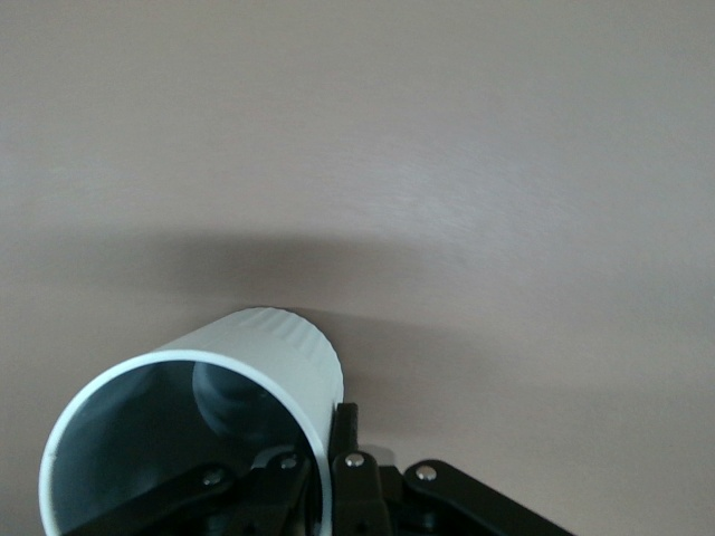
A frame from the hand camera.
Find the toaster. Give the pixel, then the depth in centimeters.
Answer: not found
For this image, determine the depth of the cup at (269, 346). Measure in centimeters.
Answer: 16 centimetres
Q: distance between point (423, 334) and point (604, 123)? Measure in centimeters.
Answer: 13 centimetres
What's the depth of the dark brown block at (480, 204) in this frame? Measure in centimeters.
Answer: not in this picture
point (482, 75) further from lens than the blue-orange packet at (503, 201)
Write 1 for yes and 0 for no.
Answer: not in the image
